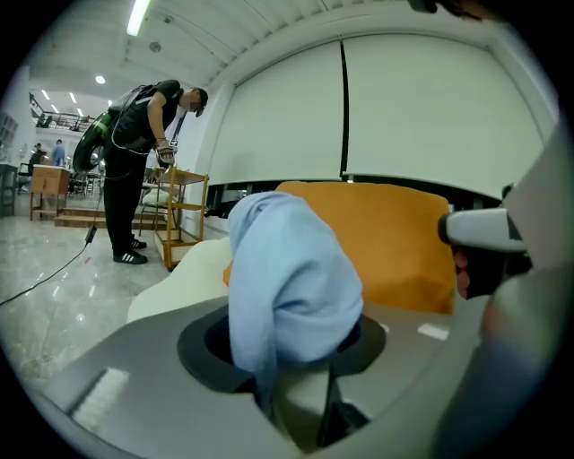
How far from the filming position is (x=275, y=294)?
0.06 metres

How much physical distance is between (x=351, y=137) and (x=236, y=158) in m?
1.17

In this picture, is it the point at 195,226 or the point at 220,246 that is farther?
the point at 195,226

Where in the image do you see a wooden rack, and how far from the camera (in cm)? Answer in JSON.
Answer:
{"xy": [184, 220], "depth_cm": 167.2}

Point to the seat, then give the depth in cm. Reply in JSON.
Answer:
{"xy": [178, 278], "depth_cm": 30.3}

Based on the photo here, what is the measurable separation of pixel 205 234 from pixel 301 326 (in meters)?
1.43

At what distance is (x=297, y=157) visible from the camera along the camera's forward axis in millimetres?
940

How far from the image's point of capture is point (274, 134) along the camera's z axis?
42.22 inches

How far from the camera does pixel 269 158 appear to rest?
1091 millimetres

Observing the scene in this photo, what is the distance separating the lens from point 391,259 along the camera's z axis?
0.640ft

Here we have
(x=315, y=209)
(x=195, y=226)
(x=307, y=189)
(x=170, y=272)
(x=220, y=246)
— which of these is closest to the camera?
(x=315, y=209)

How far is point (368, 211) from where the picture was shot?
259 millimetres

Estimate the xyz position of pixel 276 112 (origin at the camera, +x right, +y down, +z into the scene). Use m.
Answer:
(-0.087, -1.124, 1.079)

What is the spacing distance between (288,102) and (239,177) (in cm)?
88.9

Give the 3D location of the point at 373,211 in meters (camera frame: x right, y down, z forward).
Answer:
(0.183, -0.036, 0.253)

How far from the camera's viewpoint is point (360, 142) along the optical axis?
27.55 inches

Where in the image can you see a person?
(134, 170)

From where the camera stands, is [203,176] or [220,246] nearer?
[220,246]

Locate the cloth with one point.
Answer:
(288, 268)

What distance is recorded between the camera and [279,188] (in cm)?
46.1

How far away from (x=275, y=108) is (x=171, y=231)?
169.0 centimetres
